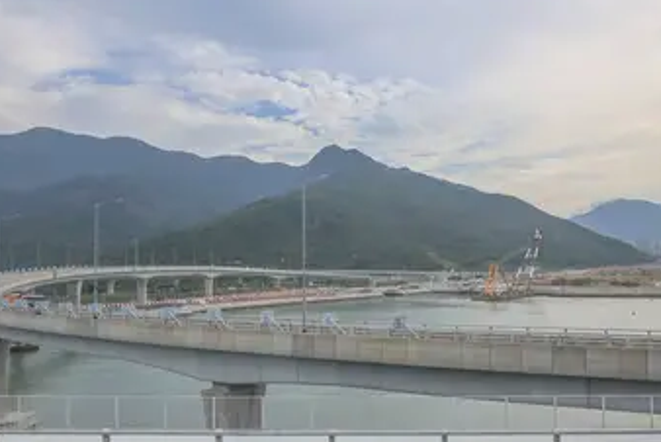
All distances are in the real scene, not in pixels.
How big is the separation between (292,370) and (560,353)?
9221 millimetres

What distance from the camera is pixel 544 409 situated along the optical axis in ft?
69.5

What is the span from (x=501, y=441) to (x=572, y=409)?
13.2m

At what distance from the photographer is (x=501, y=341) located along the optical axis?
26308mm

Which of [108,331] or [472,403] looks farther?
[108,331]

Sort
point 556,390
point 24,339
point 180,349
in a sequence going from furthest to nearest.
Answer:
1. point 24,339
2. point 180,349
3. point 556,390

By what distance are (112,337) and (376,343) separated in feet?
44.6

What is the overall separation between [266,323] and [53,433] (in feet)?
60.7

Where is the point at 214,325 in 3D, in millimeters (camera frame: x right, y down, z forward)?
(-4665, 4202, 31692)

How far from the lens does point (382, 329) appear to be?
28.8 meters

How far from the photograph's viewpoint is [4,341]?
4814cm

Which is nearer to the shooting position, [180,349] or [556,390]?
[556,390]

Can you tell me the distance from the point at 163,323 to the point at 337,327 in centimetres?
765

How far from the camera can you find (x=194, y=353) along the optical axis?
3090 centimetres

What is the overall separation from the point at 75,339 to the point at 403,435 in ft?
92.3

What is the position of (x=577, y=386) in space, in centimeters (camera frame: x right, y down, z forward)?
(739, 497, 2432)

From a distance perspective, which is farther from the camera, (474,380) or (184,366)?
(184,366)

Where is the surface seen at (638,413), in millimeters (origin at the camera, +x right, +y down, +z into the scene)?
(8993, 5659, 23850)

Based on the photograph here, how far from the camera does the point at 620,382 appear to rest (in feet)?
77.5

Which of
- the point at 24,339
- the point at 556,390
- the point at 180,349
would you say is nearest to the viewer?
the point at 556,390

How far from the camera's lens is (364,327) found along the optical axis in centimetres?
2917

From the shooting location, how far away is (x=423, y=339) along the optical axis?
2647 centimetres

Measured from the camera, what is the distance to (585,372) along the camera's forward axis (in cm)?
2409
